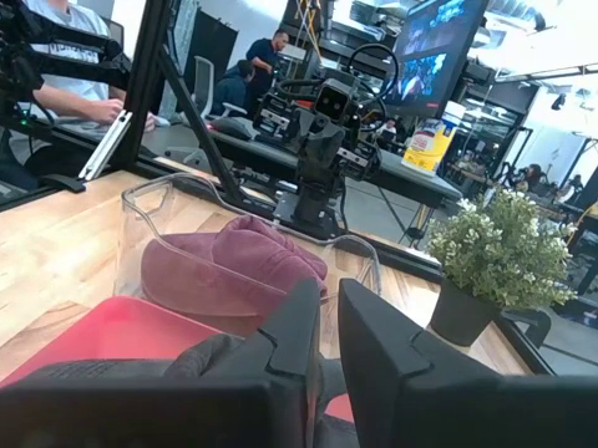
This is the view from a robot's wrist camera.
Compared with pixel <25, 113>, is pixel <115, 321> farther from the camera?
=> no
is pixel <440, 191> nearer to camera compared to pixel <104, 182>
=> no
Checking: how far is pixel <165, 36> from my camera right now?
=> 0.710 meters
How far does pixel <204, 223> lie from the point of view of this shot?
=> 0.651 meters
